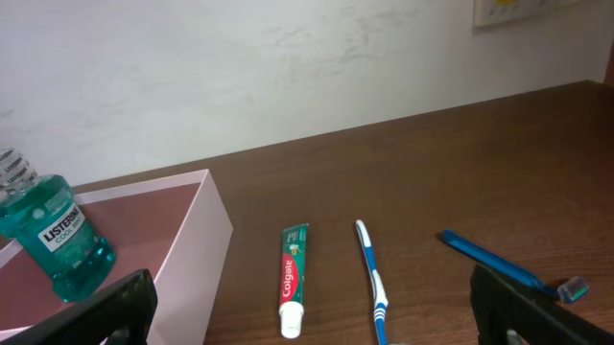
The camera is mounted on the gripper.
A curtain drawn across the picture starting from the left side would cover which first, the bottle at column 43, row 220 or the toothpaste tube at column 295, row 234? the bottle
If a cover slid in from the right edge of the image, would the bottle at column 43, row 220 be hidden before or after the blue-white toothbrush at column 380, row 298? after
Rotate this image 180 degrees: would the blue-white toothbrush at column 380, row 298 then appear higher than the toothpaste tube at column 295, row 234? yes
